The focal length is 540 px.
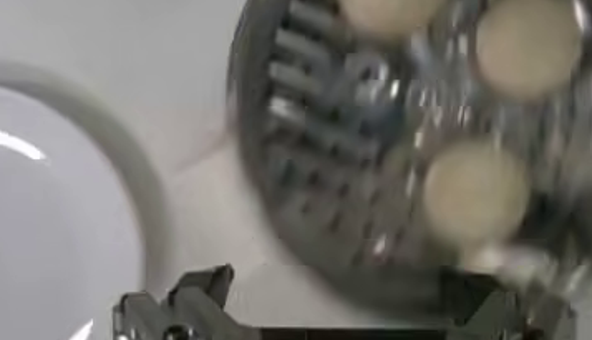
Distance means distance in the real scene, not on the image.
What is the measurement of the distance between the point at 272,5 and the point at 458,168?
0.552 feet

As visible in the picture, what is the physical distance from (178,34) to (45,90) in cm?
13.0

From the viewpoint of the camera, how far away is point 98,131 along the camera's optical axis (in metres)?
0.51

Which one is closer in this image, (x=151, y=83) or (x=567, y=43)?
(x=567, y=43)

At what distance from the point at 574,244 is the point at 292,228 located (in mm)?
189

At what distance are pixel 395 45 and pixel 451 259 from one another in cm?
15.9

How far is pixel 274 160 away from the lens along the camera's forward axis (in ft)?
1.23

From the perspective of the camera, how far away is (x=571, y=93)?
0.38 metres

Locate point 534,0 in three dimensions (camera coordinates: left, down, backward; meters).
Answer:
(-0.164, -0.116, -0.363)

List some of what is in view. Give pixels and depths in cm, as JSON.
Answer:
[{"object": "steamer", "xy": [271, 90], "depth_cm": 37.4}]

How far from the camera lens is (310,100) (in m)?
0.38

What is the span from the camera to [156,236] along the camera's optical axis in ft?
1.72

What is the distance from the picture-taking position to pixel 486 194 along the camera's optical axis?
36.6cm

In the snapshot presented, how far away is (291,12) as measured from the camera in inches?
14.52

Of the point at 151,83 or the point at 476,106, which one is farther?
the point at 151,83

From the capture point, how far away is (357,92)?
15.14 inches

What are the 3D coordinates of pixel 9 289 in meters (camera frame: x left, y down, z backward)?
(0.263, 0.109, -0.507)
